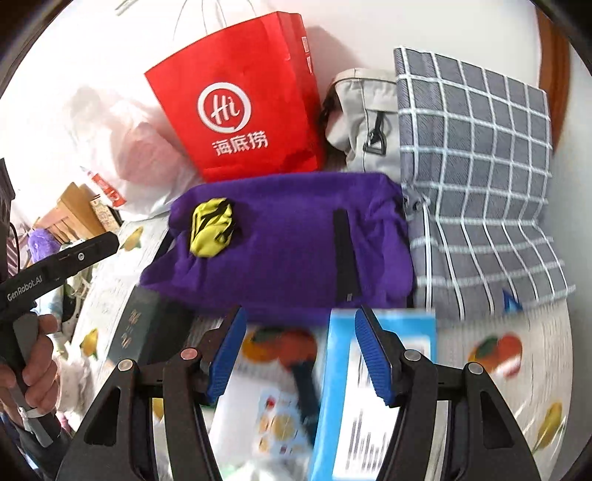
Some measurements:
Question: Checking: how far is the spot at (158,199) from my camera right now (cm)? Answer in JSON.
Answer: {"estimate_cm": 36.8}

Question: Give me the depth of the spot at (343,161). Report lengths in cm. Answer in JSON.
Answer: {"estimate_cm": 37.7}

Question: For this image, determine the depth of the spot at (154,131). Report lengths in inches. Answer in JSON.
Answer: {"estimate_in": 13.6}

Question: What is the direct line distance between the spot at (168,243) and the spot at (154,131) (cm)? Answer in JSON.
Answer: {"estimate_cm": 24.9}

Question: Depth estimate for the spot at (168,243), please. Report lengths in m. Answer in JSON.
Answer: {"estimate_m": 0.321}

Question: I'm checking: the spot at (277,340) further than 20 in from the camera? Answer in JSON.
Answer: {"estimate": false}

